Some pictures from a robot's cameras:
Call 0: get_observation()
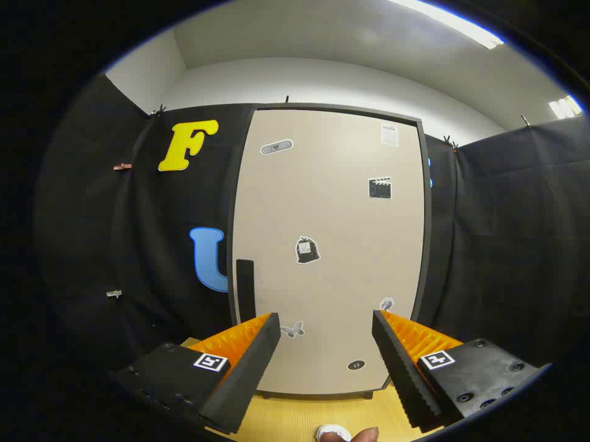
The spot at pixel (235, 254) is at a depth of 28.6cm.
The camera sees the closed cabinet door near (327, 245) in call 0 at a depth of 28.4cm.
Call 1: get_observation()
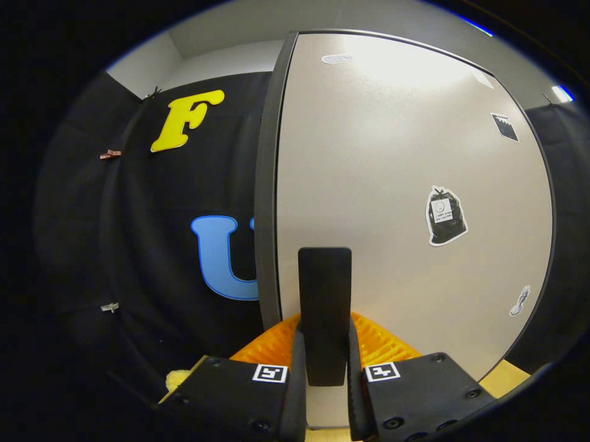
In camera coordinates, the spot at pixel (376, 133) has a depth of 14.1cm.
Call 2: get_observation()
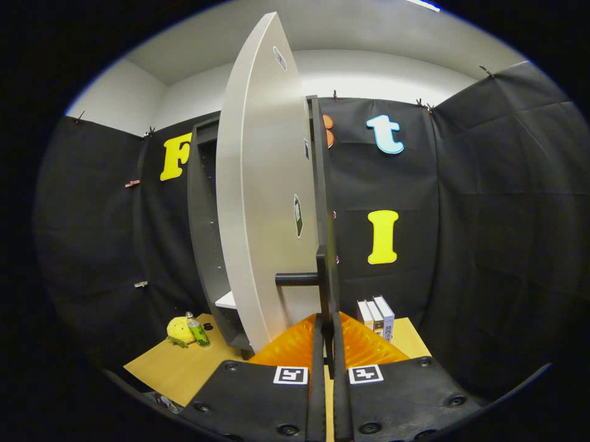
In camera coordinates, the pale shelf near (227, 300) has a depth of 57.3cm.
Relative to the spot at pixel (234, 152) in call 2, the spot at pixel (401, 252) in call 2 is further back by 70.3cm.
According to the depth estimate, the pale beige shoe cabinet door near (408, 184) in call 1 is 13.7cm from the camera.
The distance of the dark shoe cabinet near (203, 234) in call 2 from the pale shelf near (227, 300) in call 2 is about 25.3cm.
